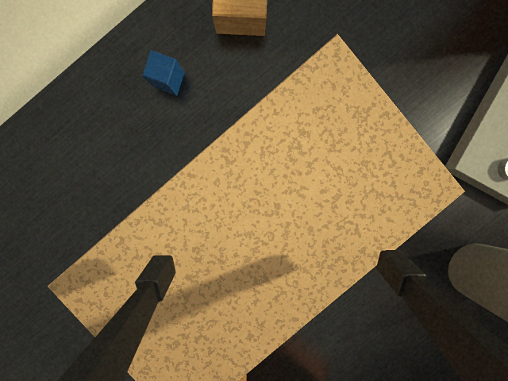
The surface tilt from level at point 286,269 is 0°.
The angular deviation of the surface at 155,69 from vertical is 90°.
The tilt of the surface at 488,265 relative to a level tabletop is 86°.
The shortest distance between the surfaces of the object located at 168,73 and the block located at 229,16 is 5.2 centimetres.
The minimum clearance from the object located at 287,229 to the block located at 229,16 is 7.3 centimetres.
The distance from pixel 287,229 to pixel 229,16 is 20.0 centimetres.
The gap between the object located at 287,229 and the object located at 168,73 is 8.6 centimetres.
